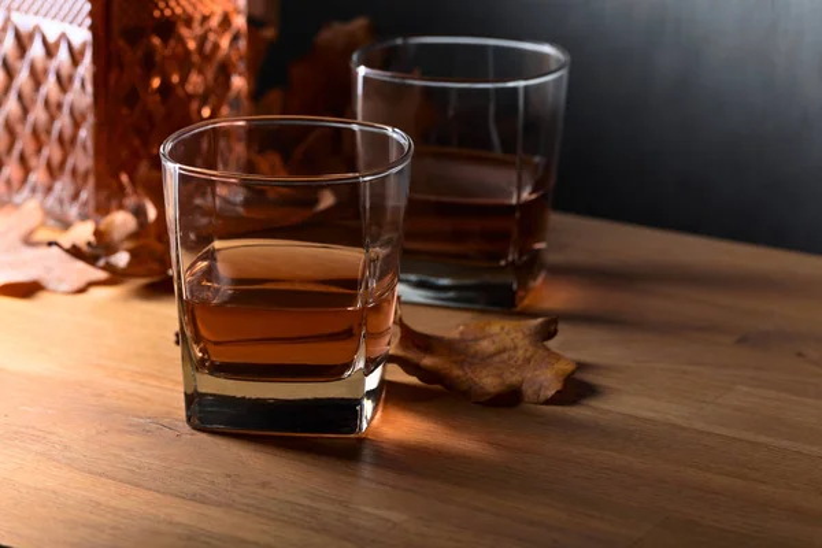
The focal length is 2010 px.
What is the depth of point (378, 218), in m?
0.645
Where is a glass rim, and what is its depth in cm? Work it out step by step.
Location: (289, 121)
Endpoints: (160, 148), (413, 151)
Apparent span = √((413 − 160)² + (151 − 148)²) = 253 px
Real span ≈ 8.1 cm
Distance from the camera = focal length × real span / apparent span = 2010 × 8.1 / 253 = 64.4 cm
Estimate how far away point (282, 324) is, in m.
0.633
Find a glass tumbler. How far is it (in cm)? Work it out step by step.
Location: (284, 267)
Endpoints: (281, 432), (289, 117)
Apparent span = √((289 − 281)² + (432 − 117)²) = 315 px
Real span ≈ 10.1 cm
Distance from the camera = focal length × real span / apparent span = 2010 × 10.1 / 315 = 64.4 cm
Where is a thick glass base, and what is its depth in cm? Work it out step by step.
Location: (282, 404)
Endpoints: (185, 402), (378, 406)
Apparent span = √((378 − 185)² + (406 − 402)²) = 193 px
Real span ≈ 6.3 cm
Distance from the camera = focal length × real span / apparent span = 2010 × 6.3 / 193 = 65.6 cm
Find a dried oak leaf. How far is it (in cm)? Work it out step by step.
Location: (487, 359)
Endpoints: (391, 352), (576, 366)
Apparent span = √((576 − 391)² + (366 − 352)²) = 186 px
Real span ≈ 6.5 cm
Distance from the camera = focal length × real span / apparent span = 2010 × 6.5 / 186 = 70.2 cm
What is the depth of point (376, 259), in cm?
64.8
